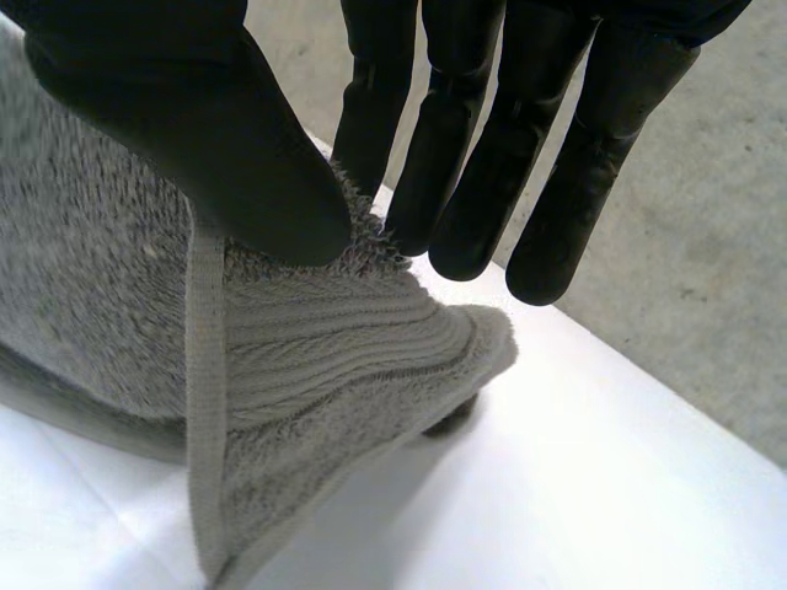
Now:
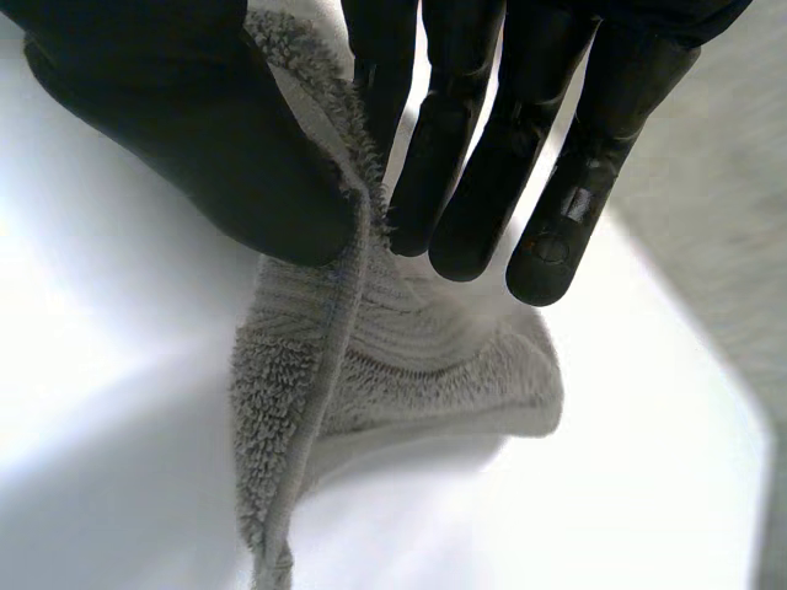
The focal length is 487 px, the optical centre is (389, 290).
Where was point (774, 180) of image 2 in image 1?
[695, 226]
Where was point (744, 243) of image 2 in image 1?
[694, 296]
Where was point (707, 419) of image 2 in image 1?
[747, 508]
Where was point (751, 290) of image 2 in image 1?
[722, 342]
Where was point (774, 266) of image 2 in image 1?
[732, 311]
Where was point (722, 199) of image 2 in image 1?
[654, 258]
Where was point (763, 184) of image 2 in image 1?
[687, 234]
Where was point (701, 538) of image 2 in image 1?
out of view
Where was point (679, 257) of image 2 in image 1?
[635, 327]
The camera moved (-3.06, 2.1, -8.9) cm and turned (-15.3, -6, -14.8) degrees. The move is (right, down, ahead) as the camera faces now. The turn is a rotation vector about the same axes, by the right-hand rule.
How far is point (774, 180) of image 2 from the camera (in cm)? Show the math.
In image 1: (695, 226)
Lens distortion: small
Corrected for the turn = (695, 226) rotated by (15.3, 6, 14.8) degrees = (816, 178)
Disparity in x = 816 - 774 = 42 px
Pixels from centre = 816 - 389 = 427 px
Depth = (focal length × move right - pixels from centre × move ahead) / disparity = (487 × (-3.06) - 427 × (-8.9)) / 42 = (-1490.22 - (-3800.3)) / 42 = 2310.08 / 42 = 55.0 cm
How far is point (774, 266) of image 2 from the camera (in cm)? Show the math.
In image 1: (732, 311)
Lens distortion: small
Corrected for the turn = (732, 311) rotated by (15.3, 6, 14.8) degrees = (813, 280)
Disparity in x = 813 - 774 = 39 px
Pixels from centre = 813 - 389 = 424 px
Depth = (focal length × move right - pixels from centre × move ahead) / disparity = (487 × (-3.06) - 424 × (-8.9)) / 39 = (-1490.22 - (-3773.6)) / 39 = 2283.38 / 39 = 58.5 cm
